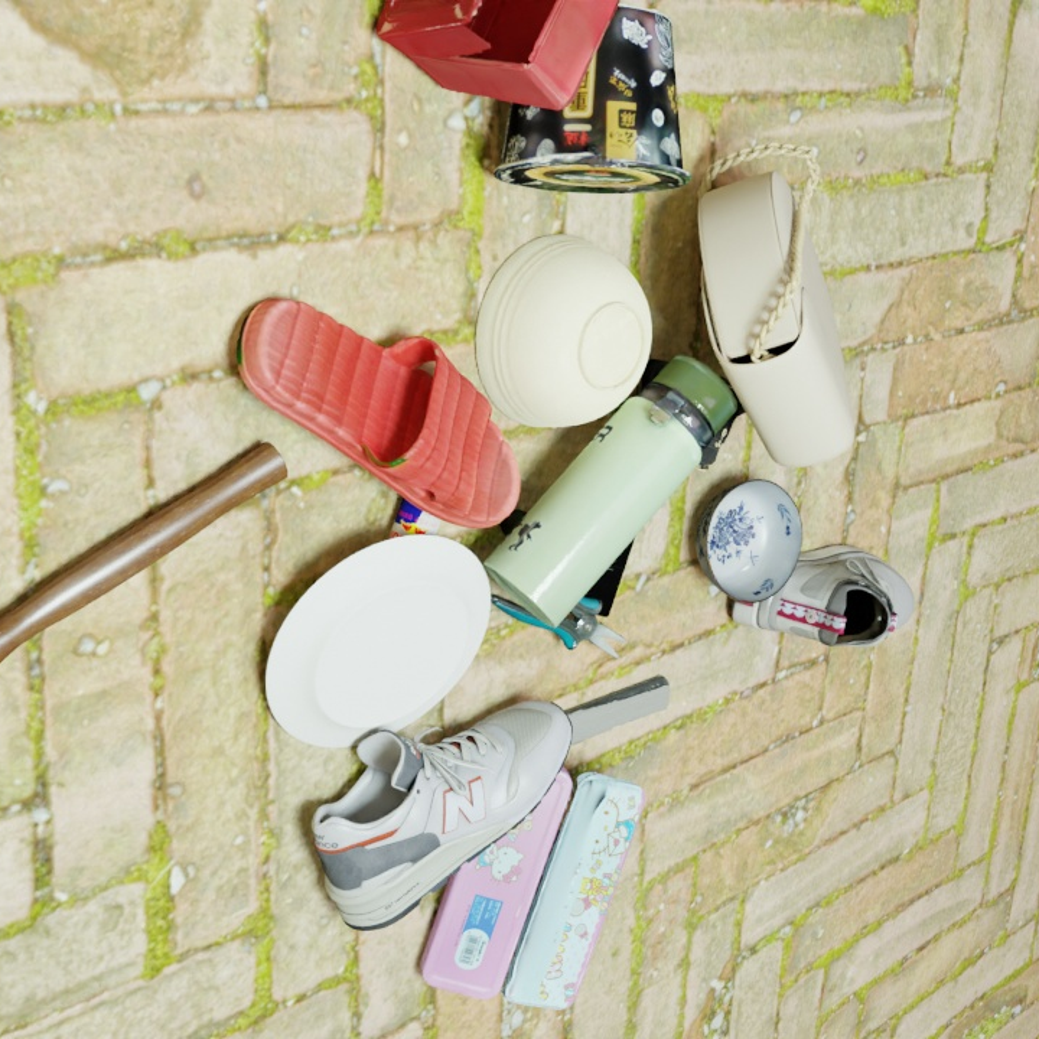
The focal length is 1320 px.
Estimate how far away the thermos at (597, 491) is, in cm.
102.4
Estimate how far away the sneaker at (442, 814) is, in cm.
102.7
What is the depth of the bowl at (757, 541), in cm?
121.1
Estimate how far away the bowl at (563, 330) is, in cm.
101.0
